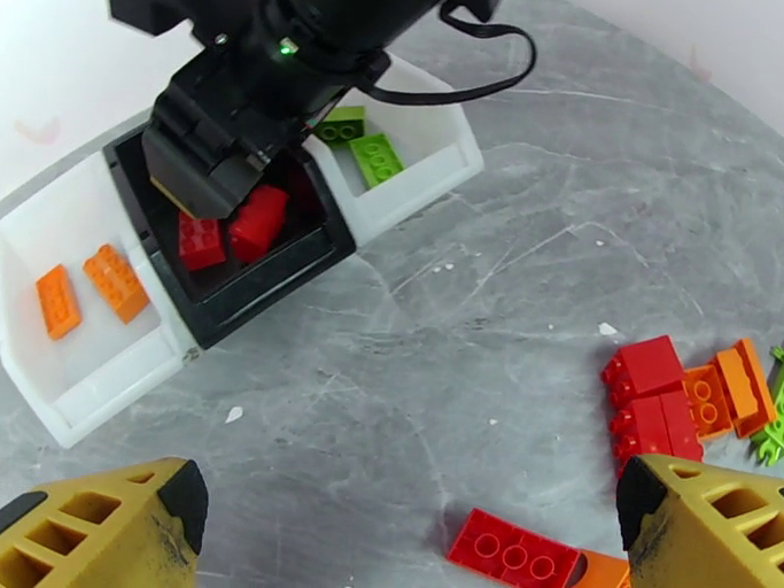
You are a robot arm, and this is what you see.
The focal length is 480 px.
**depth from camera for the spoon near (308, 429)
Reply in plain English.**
No spoon in view, so I can't say.

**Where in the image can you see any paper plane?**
I'd need a view that shows the paper plane, and this one doesn't.

**Where in the image do you see a long red brick, and how far from the camera (in centimeters)?**
(514, 550), 20.4 centimetres

